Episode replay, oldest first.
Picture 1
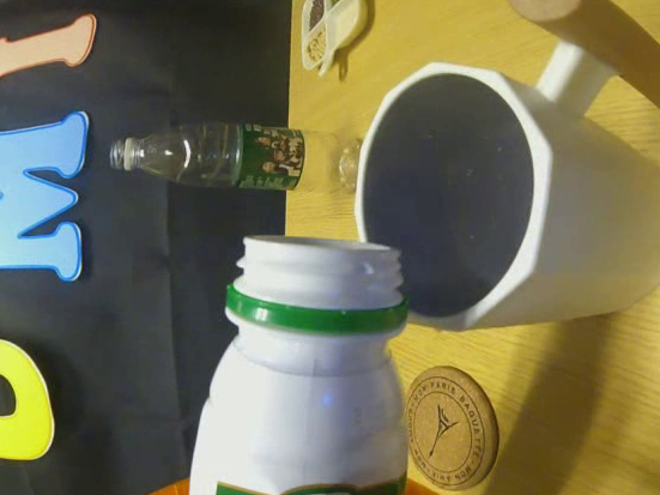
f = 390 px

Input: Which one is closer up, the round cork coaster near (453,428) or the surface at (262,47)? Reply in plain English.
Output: The nearer one is the round cork coaster near (453,428).
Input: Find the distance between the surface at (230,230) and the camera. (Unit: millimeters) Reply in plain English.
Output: Around 675 mm.
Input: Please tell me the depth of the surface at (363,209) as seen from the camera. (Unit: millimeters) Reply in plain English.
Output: Its depth is about 123 mm.
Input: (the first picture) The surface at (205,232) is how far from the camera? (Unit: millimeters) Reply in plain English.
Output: Looks like 659 mm.
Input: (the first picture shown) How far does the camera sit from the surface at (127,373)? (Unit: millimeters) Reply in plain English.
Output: Approximately 574 mm.
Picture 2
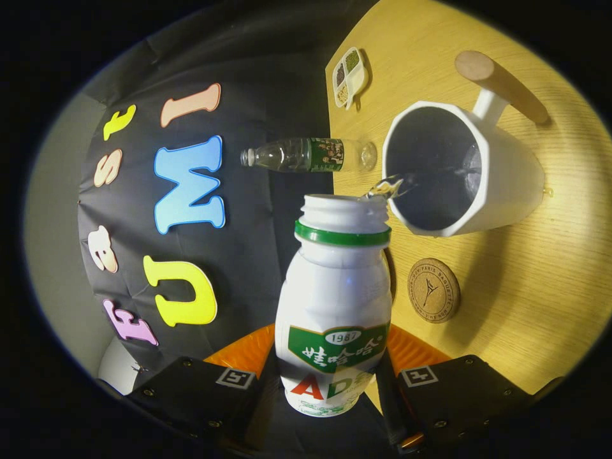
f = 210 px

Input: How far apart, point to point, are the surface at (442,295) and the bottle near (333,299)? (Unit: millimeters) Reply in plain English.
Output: They're about 195 mm apart.
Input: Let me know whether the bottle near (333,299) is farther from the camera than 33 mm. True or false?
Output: True
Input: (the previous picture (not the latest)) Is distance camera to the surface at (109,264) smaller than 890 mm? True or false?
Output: True
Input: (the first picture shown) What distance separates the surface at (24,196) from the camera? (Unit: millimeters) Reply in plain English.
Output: It's 532 mm away.
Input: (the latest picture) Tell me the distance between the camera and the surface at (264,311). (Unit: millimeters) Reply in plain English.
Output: That's 683 mm.
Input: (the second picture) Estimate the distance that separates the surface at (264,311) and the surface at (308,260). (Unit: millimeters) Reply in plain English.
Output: Estimated: 700 mm.
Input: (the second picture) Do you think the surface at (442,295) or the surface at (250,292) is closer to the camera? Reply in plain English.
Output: Looks like the surface at (442,295).
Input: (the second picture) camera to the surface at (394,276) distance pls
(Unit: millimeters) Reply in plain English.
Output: Roughly 298 mm from the viewpoint.
